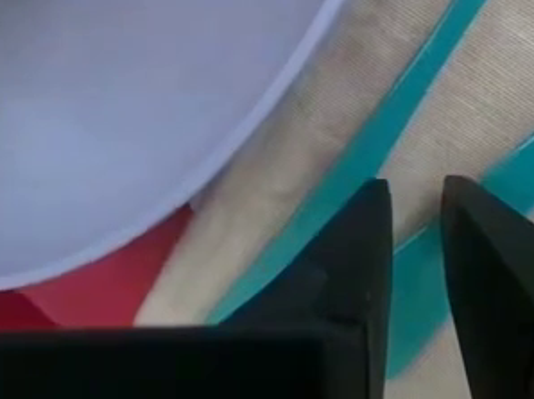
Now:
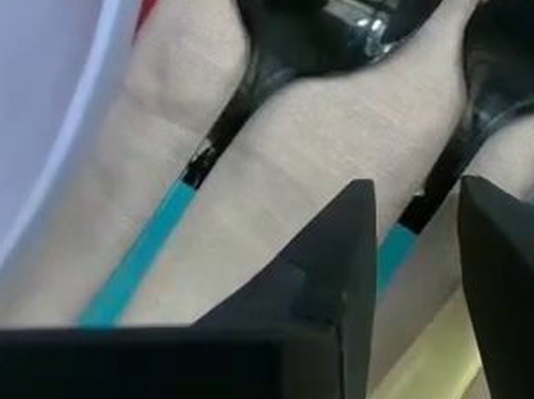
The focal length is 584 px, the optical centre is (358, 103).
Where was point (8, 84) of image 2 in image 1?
out of view
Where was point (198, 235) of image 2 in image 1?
[483, 45]
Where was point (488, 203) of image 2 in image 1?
on the gripper
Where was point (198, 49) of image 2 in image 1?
out of view
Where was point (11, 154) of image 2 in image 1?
out of view
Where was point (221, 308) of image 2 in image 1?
on the gripper
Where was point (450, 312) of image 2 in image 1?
out of view
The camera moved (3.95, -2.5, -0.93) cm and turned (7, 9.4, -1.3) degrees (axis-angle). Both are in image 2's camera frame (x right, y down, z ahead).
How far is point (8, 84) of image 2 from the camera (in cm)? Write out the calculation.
In image 1: out of view, so can't triangulate
Depth ~ 13.4 cm
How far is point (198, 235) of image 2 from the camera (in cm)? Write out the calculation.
In image 1: (483, 45)
Lens distortion: small
Without the rotation = (483, 45) rotated by (-7, -9.4, 1.3) degrees = (385, 119)
Disparity in x = 385 - 198 = 187 px
Pixels from centre = 385 - 358 = 27 px
Depth = (focal length * move right - pixels from centre * move ahead) / disparity = (584 * 3.95 - 27 * (-0.93)) / 187 = (2306.8 - (-25.11)) / 187 = 2331.91 / 187 = 12.5 cm
